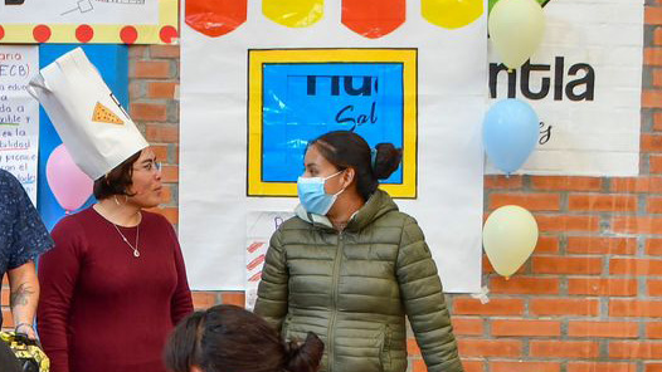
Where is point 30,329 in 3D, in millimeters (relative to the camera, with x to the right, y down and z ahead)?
(-710, 341, 2845)

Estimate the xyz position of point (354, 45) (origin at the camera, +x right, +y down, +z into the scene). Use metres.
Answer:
(0.07, -0.46, 4.11)

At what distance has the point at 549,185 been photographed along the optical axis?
13.9 feet

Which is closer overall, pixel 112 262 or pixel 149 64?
pixel 112 262

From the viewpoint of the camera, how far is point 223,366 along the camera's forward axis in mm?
2005

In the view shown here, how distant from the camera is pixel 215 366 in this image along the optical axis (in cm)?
201

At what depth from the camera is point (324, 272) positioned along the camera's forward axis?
343 cm

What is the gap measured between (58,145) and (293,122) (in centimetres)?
78

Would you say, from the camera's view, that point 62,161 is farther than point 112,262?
Yes

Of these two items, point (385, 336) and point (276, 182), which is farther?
point (276, 182)

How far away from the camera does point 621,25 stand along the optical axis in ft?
14.0

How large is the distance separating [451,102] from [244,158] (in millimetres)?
706

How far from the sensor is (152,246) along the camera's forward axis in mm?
3284

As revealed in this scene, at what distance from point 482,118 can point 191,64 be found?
38.4 inches

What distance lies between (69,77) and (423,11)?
1.31 m

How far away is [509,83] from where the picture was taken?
419cm

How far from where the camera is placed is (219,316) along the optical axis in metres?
2.04

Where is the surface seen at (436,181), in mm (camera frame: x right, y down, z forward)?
(342, -13, 4164)

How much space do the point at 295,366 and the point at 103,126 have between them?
4.73 feet

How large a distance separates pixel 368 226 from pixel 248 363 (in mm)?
1480

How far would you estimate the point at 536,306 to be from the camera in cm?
424
